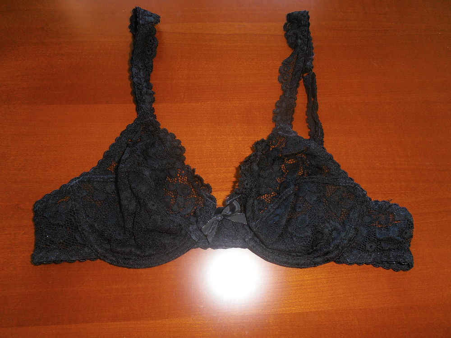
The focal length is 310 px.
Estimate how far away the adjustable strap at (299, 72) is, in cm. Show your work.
Endpoints: (297, 10), (313, 142)
Actual size ≈ 16.3 cm
Size in pixels = √((313 - 297)² + (142 - 10)²) = 133 px
Distance = focal length · actual size / size in pixels = 310 · 16.3 / 133 = 38.0 cm
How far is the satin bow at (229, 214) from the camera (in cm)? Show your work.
Endpoints: (201, 231), (241, 211)
Actual size ≈ 4.5 cm
Size in pixels = √((241 - 201)² + (231 - 211)²) = 45 px
Distance = focal length · actual size / size in pixels = 310 · 4.5 / 45 = 31.0 cm
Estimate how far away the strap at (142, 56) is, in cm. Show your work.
Endpoints: (145, 9), (139, 118)
Actual size ≈ 13.8 cm
Size in pixels = √((145 - 139)² + (118 - 9)²) = 109 px
Distance = focal length · actual size / size in pixels = 310 · 13.8 / 109 = 39.2 cm
